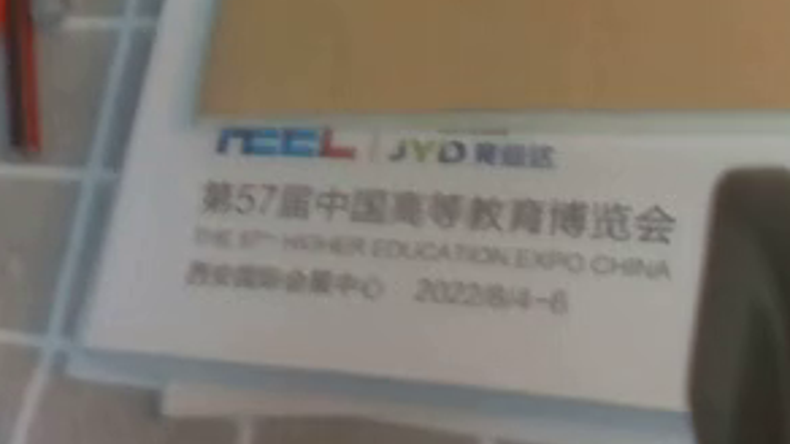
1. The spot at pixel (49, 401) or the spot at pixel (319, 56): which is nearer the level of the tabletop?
spot at pixel (49, 401)
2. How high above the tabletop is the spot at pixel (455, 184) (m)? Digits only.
0.018
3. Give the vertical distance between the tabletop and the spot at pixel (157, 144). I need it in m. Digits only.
0.017
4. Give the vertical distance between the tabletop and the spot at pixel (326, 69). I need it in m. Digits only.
0.024
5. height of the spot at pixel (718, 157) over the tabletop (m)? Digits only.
0.017
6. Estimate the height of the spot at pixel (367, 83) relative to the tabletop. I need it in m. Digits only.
0.024
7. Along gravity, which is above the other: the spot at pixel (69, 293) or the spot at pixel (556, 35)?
spot at pixel (556, 35)
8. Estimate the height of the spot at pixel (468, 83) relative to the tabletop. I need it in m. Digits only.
0.025
